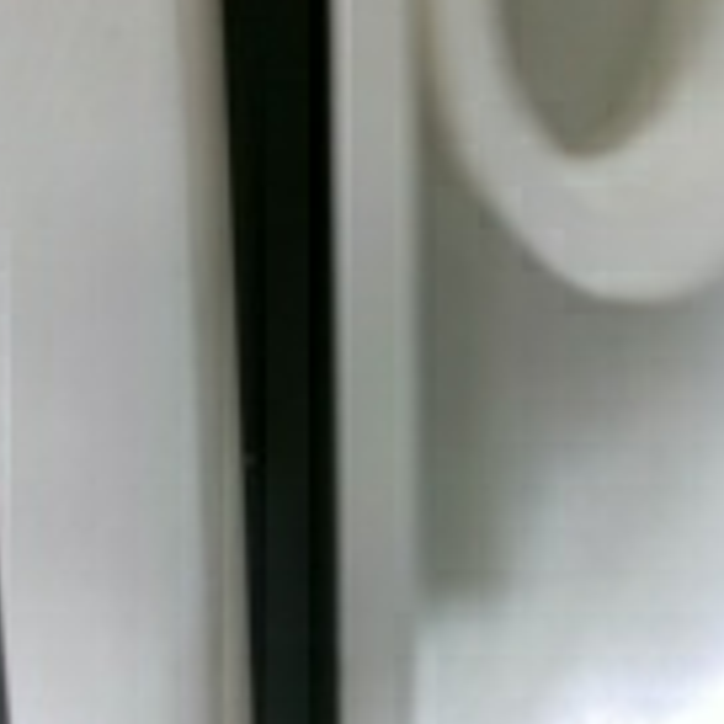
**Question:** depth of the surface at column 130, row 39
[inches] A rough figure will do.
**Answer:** Around 3 in.

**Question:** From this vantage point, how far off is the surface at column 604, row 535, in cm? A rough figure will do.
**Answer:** 11 cm or so.

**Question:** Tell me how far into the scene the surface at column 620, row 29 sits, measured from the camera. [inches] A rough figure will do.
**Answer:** Somewhere near 4 in.

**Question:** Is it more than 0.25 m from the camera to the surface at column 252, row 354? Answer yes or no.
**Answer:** No.

